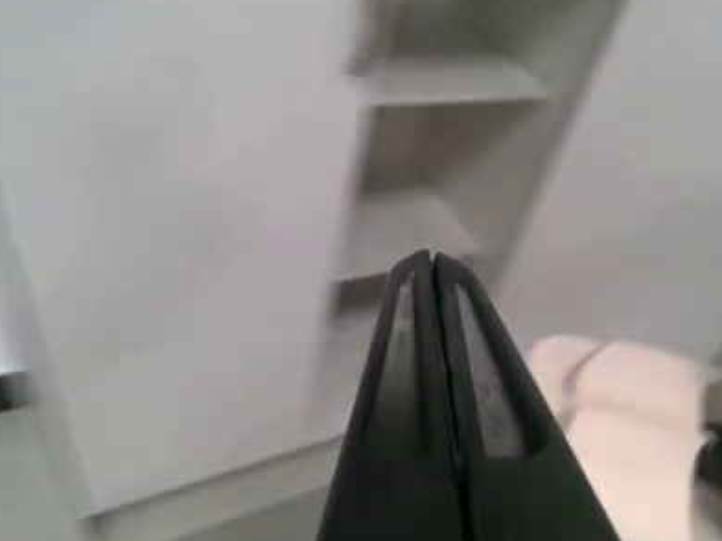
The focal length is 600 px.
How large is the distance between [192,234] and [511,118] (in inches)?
10.64

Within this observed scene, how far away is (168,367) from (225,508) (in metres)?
0.18

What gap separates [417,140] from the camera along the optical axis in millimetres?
595

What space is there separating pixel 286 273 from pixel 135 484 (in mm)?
188

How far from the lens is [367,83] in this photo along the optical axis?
350 mm

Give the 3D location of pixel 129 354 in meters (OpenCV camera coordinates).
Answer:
(-0.136, 0.050, 0.358)

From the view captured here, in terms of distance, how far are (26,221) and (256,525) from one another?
1.179ft

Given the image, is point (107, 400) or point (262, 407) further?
point (262, 407)

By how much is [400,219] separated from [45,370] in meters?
0.31

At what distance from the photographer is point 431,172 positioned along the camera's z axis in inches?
23.03

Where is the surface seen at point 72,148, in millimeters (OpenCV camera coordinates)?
(-131, -55, 280)

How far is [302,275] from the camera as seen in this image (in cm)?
39.8

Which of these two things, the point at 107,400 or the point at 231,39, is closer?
the point at 231,39

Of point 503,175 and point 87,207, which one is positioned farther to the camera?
point 503,175

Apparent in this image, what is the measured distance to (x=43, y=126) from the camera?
269 mm

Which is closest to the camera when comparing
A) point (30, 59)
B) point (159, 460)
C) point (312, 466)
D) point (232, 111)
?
point (30, 59)

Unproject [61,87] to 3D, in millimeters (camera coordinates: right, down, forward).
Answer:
(-128, -78, 266)

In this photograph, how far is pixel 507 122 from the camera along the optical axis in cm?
48.1

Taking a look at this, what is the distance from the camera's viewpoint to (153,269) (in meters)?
0.34

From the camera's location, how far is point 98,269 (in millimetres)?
318

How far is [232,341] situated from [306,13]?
0.20 meters

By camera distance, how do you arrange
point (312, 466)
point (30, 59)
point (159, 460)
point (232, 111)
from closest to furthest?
1. point (30, 59)
2. point (232, 111)
3. point (159, 460)
4. point (312, 466)

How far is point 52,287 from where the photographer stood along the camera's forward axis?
30.9cm
